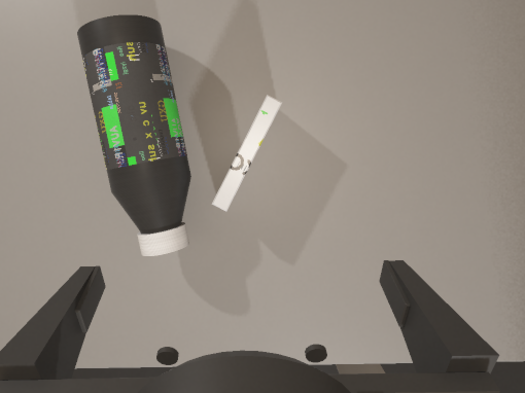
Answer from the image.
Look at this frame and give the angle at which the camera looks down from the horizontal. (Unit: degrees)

83

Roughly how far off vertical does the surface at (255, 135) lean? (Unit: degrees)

90

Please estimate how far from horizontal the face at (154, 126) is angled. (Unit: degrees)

35

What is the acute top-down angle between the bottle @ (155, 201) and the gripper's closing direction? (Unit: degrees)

80

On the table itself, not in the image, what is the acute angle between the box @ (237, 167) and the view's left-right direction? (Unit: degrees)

63

